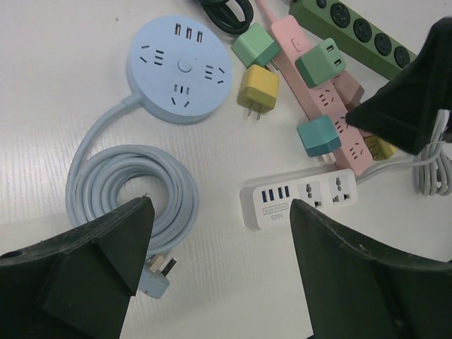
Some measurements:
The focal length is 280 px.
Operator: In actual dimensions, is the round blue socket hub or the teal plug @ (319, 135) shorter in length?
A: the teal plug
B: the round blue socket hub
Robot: A
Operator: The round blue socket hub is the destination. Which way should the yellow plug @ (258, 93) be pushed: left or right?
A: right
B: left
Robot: B
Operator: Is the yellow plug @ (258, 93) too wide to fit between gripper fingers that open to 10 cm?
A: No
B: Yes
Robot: A
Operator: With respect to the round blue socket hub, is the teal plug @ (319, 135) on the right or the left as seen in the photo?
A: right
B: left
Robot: A
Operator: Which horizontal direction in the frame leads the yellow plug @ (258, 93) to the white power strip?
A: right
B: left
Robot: A
